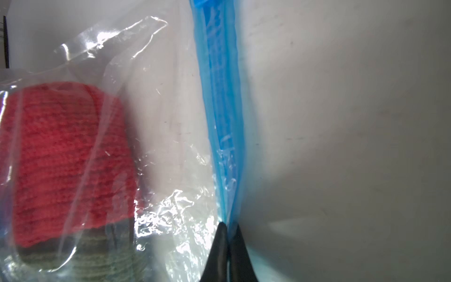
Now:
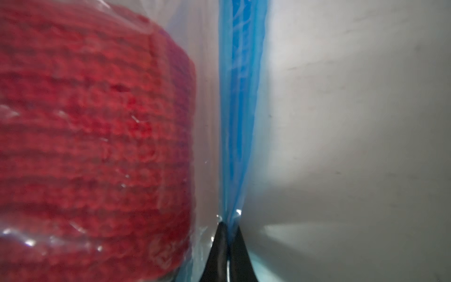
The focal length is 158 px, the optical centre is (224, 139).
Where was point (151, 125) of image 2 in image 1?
moved
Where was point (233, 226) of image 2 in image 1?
on the gripper
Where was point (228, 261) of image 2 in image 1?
on the gripper
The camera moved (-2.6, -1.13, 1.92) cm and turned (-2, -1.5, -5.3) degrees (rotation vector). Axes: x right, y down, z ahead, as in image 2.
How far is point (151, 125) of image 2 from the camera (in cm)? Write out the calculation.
In image 1: it moved, so can't triangulate
Estimated depth ~ 6.0 cm
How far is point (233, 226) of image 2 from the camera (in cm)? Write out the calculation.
In image 1: it moves with the camera, so can't triangulate
Estimated depth ~ 8.7 cm
